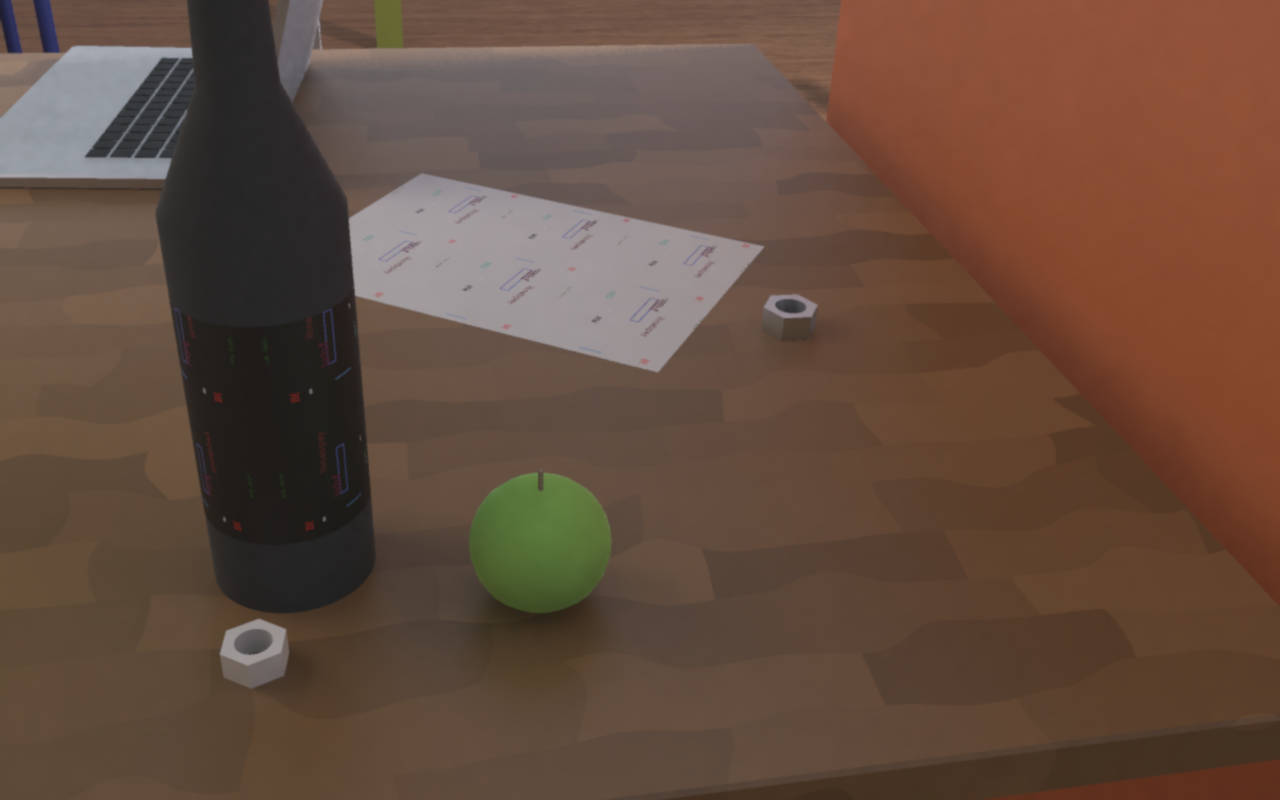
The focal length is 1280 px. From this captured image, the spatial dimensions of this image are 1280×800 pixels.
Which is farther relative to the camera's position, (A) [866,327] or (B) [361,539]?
(A) [866,327]

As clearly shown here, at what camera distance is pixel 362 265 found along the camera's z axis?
0.902m

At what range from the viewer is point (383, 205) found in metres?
0.993

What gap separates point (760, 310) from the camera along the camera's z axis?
87.1cm

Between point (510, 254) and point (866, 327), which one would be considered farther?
point (510, 254)

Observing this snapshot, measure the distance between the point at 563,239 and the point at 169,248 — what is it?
0.470 m

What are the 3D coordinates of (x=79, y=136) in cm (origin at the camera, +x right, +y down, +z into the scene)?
(-46.3, -21.8, 105.7)

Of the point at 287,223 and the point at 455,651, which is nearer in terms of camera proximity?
the point at 287,223

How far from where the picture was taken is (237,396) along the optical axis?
52.9 cm

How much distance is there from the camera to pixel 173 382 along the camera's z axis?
758 mm

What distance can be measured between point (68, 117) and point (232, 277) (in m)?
0.705

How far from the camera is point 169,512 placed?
651mm

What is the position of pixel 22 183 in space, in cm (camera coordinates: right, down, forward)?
(-47.6, -16.7, 98.6)

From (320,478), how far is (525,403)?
21.1 centimetres

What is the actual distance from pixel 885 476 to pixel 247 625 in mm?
345

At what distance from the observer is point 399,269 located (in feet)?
2.951

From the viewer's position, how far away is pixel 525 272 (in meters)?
0.904
